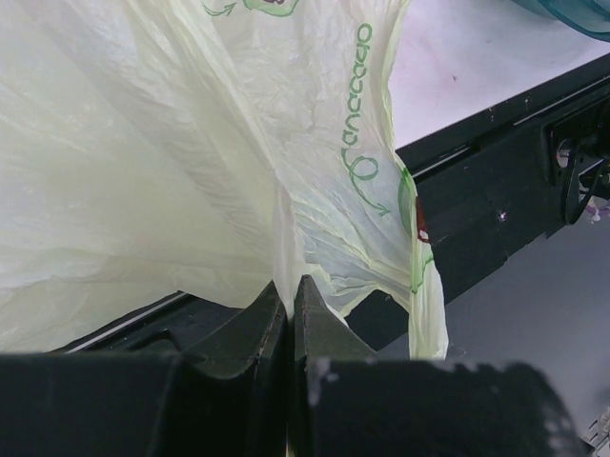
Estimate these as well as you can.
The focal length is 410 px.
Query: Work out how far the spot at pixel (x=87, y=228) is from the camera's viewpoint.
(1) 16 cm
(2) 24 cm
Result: 2
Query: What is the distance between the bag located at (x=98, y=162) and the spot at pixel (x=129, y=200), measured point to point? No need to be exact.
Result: 3 cm.
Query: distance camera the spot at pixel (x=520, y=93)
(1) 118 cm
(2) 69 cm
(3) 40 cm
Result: 3
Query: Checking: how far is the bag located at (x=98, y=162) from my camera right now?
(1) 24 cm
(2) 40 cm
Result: 1
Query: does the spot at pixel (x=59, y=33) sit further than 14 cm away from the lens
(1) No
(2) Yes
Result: 2
